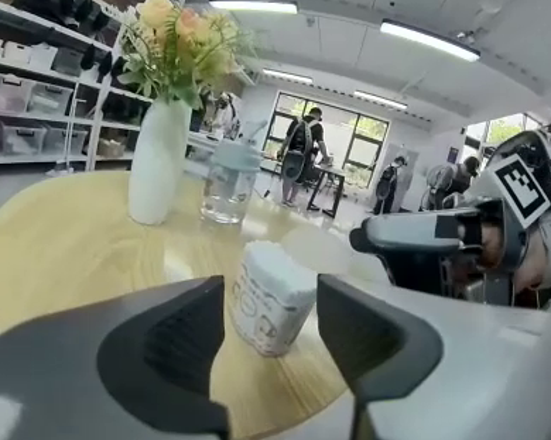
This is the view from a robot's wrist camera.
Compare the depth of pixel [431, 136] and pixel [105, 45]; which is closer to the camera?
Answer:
Pixel [105, 45] is closer to the camera.
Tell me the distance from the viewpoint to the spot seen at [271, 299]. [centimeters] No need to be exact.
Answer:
That's 15 centimeters.
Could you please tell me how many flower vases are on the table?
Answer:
There is one flower vase on the table.
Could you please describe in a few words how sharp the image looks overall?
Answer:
Slightly blurry and soft
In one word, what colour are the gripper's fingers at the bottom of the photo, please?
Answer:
Black
